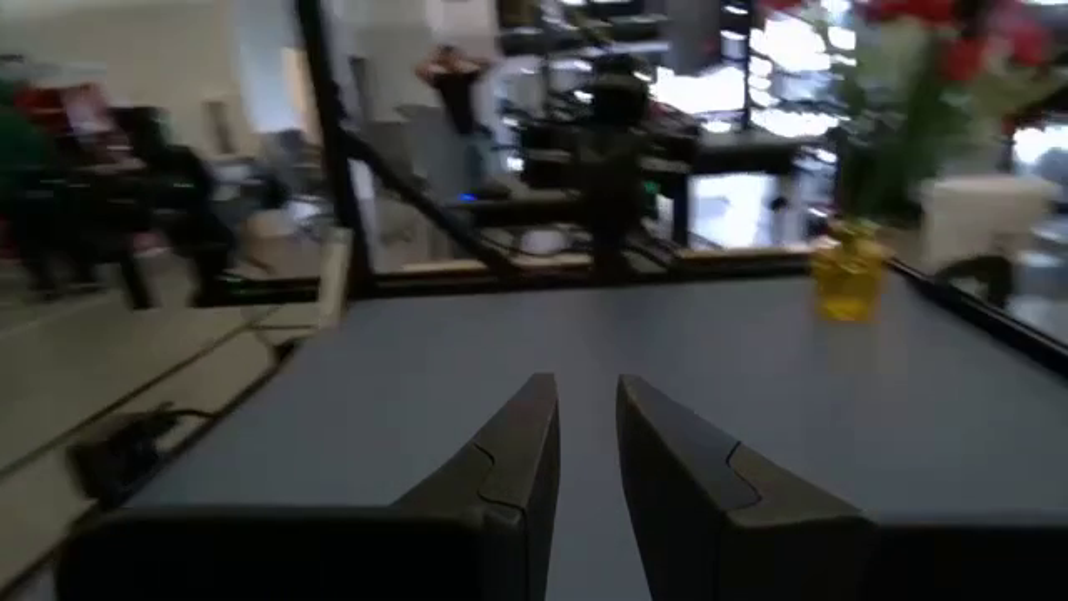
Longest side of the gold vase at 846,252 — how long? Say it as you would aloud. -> Eleven centimetres.
